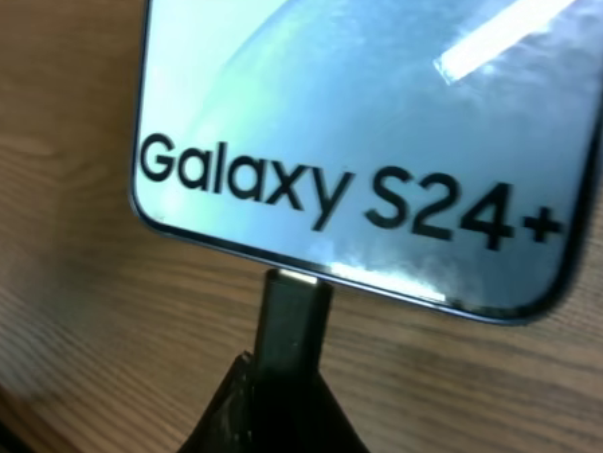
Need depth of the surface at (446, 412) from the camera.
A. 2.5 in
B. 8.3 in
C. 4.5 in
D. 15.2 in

B. 8.3 in

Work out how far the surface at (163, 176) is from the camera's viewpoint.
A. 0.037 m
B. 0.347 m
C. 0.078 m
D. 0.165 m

C. 0.078 m

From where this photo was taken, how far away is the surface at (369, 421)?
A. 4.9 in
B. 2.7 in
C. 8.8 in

C. 8.8 in

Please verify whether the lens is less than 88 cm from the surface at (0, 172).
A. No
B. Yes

B. Yes

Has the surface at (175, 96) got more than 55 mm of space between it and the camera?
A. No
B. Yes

B. Yes

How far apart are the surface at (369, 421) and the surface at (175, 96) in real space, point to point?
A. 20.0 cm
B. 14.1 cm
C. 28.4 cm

A. 20.0 cm

